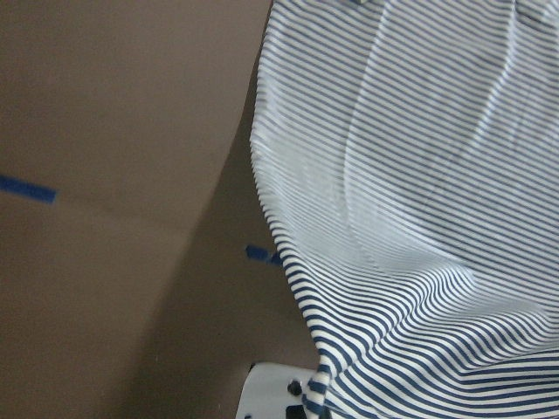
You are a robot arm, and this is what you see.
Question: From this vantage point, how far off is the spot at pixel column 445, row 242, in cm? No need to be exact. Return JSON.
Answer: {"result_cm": 36}

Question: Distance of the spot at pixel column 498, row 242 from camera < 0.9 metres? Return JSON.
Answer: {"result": true}

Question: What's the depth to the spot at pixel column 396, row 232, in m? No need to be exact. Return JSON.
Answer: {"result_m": 0.35}

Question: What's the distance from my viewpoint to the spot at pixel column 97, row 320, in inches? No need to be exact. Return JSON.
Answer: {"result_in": 12}

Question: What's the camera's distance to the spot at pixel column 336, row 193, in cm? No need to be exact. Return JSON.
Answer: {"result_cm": 34}

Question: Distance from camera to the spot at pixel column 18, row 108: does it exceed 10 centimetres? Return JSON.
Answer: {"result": true}

